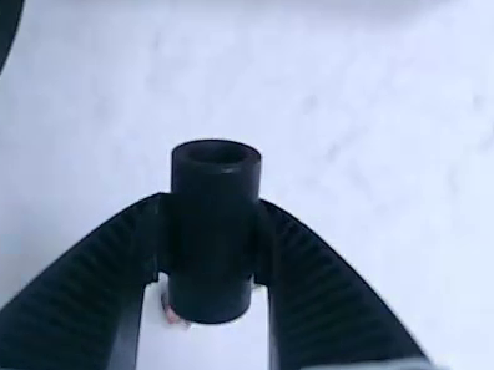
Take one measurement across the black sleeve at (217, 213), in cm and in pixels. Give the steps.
Real size ≈ 4.5 cm
Endpoints: (202, 324), (228, 140)
Size in pixels = √((228 − 202)² + (324 − 140)²) = 186 px
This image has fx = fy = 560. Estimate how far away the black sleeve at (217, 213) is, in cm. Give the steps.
Depth = focal length × real size / size in pixels = 560 × 4.5 / 186 = 13.5 cm
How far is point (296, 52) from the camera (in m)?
0.250
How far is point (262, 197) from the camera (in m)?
0.259
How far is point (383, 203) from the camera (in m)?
0.254
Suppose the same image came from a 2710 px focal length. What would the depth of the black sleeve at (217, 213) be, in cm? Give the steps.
Depth = focal length × real size / size in pixels = 2710 × 4.5 / 186 = 65.6 cm
